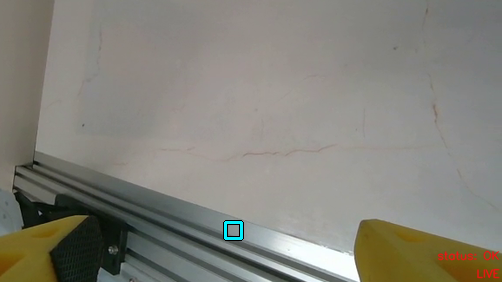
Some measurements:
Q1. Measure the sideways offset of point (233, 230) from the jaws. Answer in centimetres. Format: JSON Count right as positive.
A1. {"right_cm": 0.8}

